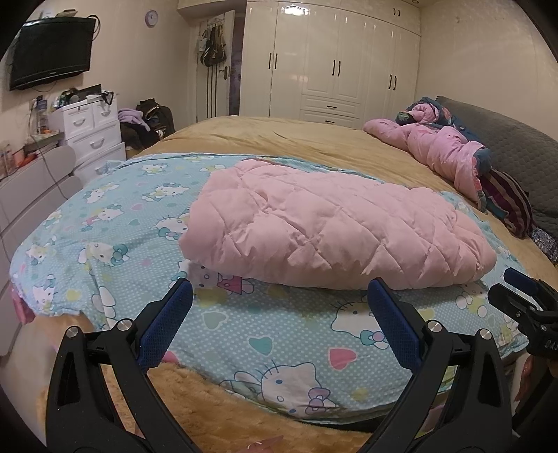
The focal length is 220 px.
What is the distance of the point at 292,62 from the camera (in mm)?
2133

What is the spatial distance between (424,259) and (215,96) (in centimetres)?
330.0

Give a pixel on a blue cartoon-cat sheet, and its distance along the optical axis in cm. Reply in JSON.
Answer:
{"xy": [279, 334], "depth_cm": 23.6}

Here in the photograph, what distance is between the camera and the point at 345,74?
85.66 inches

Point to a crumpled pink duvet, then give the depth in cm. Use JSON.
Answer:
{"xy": [438, 149], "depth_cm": 87.7}

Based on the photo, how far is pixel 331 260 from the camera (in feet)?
0.822

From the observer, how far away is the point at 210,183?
0.990 ft

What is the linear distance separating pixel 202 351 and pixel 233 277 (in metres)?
0.119

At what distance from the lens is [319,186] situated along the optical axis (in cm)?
34.0

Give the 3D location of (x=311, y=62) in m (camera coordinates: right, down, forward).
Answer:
(0.419, -1.989, 2.122)

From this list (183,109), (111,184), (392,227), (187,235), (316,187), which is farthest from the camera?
(183,109)

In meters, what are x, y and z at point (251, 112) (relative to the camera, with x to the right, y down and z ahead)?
(-0.356, -1.433, 2.545)

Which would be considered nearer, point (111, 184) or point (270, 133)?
point (111, 184)

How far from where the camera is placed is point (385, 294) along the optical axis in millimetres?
91

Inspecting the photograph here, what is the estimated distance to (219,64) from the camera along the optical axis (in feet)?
7.723

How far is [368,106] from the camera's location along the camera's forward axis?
2.394m

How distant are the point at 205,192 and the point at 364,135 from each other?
5.495ft

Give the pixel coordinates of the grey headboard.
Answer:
(505, 139)

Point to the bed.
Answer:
(313, 139)

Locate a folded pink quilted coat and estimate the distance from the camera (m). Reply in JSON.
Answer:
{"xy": [330, 230], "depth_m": 0.264}

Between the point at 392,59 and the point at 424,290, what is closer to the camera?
the point at 424,290

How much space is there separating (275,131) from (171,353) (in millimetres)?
1281
